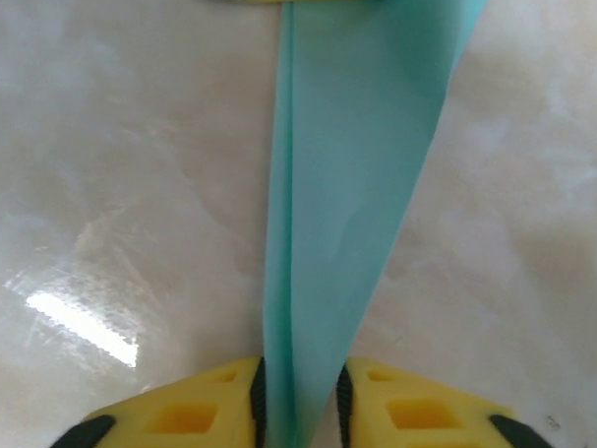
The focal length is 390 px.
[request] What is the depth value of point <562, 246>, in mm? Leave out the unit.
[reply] 106
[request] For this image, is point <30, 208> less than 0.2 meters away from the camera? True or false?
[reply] True
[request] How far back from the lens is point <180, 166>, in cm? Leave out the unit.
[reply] 9.3
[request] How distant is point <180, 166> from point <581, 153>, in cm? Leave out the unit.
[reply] 10.8
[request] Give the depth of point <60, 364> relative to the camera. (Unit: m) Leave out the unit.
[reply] 0.089
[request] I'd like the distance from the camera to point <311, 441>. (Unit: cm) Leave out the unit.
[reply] 9.5
